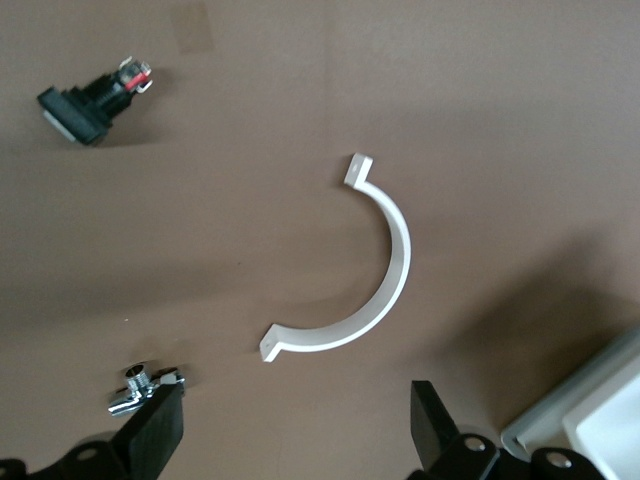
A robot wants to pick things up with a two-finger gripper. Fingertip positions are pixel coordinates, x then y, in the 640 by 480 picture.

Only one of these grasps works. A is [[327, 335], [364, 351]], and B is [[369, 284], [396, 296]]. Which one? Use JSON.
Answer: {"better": "B", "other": "finger_hits_object"}

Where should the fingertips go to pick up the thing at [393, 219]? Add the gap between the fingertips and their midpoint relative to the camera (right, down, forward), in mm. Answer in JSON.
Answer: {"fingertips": [[357, 286], [404, 298]], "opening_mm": 54, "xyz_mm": [55, 46, 367]}

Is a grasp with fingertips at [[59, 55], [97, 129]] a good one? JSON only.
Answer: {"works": false, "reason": "finger_hits_object"}

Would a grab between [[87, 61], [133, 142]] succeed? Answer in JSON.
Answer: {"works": true}

